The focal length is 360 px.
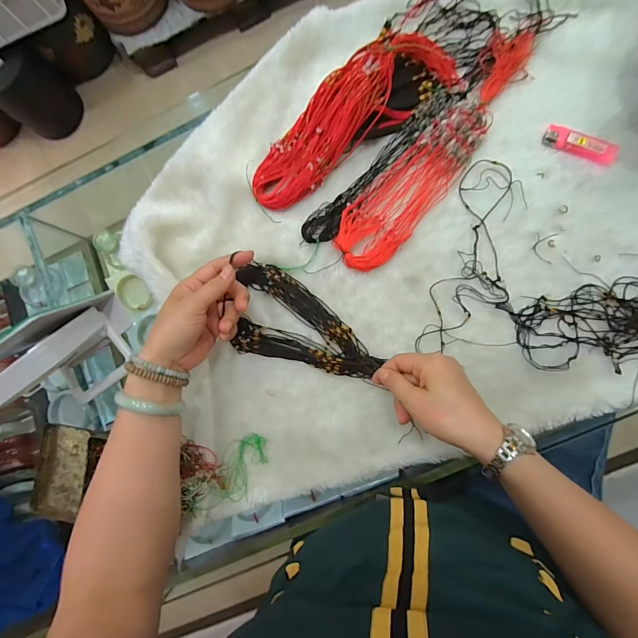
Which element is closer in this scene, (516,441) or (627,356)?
(516,441)

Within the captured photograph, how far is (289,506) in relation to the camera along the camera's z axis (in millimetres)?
470

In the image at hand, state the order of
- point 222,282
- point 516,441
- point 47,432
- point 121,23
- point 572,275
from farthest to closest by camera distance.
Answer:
point 121,23
point 47,432
point 572,275
point 222,282
point 516,441

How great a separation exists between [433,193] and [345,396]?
0.874 ft

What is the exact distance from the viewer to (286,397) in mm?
436

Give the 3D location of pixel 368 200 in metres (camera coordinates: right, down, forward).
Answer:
(0.060, -0.144, 0.432)

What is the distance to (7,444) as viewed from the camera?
0.544 meters

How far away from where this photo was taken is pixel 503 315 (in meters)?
0.408

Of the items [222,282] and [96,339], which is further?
[96,339]

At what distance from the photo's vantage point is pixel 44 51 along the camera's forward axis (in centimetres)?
125.2

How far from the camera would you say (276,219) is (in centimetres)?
43.9

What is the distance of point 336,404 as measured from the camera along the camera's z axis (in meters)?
0.431

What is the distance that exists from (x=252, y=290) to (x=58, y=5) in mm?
1435

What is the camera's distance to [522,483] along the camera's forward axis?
27.9 centimetres

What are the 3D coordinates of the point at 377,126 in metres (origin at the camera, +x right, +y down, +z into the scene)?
(0.071, -0.234, 0.432)

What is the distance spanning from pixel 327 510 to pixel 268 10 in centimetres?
177.1

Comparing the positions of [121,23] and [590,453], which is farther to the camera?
[121,23]

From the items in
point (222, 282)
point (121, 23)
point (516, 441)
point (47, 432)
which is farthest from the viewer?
point (121, 23)

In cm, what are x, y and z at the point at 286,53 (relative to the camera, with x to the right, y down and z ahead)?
(-4.0, -33.3, 44.6)

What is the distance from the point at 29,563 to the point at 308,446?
36.9 cm

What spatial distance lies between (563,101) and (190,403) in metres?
0.574

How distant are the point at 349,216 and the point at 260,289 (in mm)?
142

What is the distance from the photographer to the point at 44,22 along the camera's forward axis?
1.170 m
